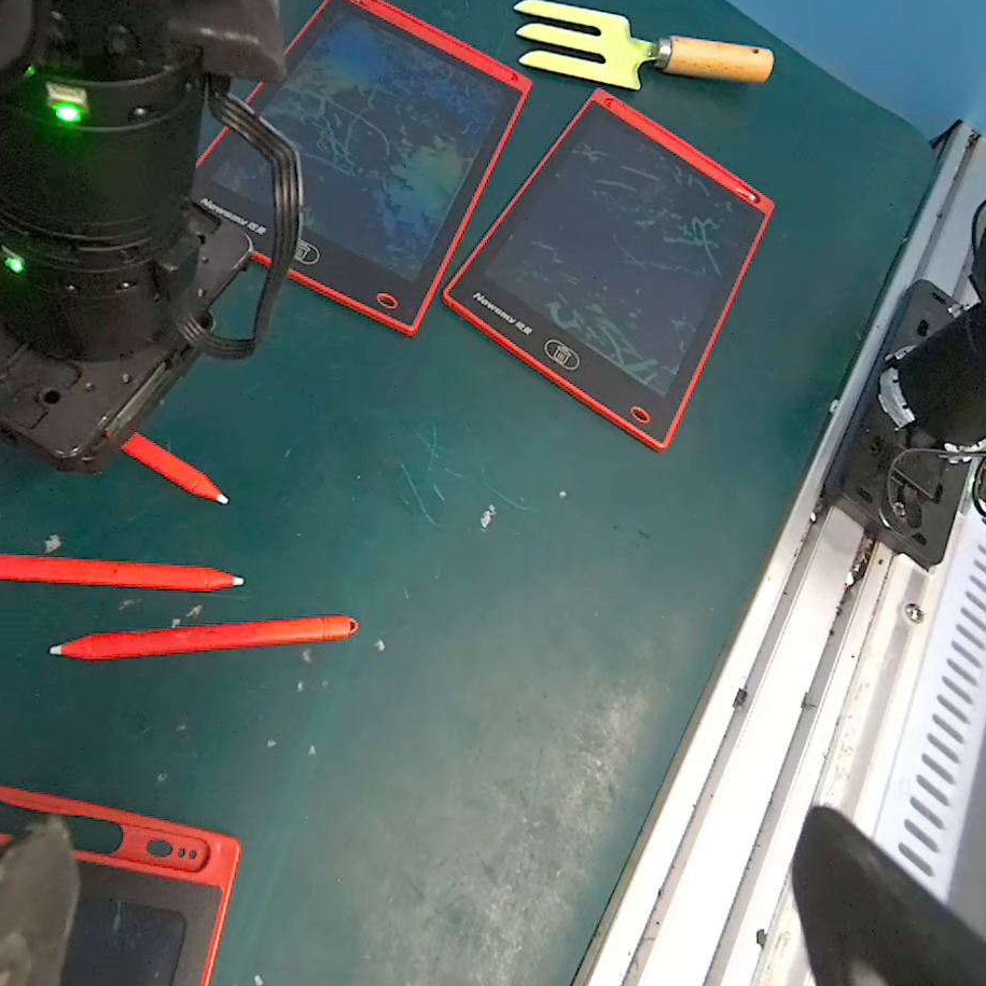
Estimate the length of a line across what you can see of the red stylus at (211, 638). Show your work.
Real size ≈ 11.6 cm
Edge pixels: (51, 651), (357, 627)
Apparent size = √((357 - 51)² + (651 - 627)²) = 307 px
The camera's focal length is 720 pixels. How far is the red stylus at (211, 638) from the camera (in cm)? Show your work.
Distance = focal length · real size / apparent size = 720 · 11.6 / 307 = 27.2 cm
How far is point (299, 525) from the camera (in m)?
0.32
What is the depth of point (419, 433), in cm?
35.1
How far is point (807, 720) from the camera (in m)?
0.34
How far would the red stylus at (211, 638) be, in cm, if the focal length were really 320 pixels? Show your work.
Distance = focal length · real size / apparent size = 320 · 11.6 / 307 = 12.1 cm
